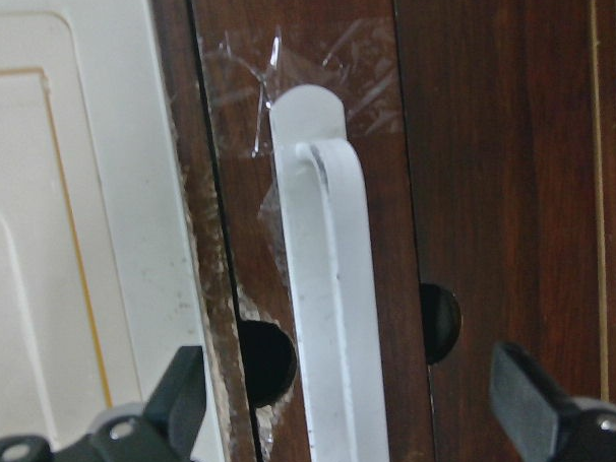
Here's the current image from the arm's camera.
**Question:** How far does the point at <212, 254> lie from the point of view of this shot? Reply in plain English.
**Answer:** Roughly 18.6 cm.

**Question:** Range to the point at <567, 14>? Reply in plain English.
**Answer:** About 21.7 cm from the camera.

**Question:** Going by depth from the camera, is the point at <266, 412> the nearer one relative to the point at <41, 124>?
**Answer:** No.

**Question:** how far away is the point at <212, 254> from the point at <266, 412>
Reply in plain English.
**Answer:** About 7.2 cm apart.

